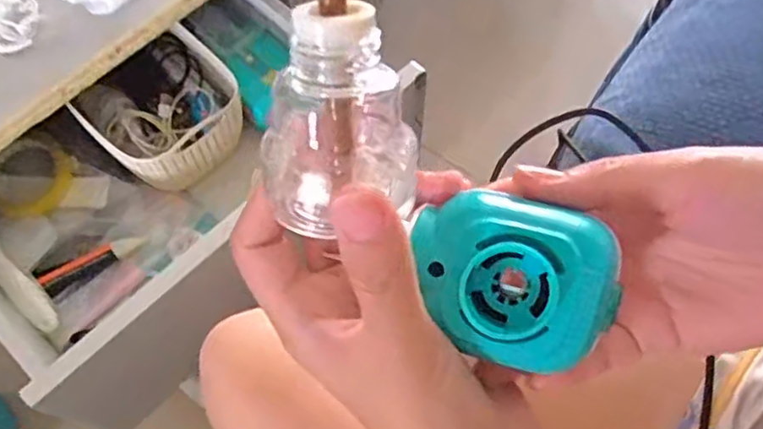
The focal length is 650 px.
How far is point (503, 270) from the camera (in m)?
0.193
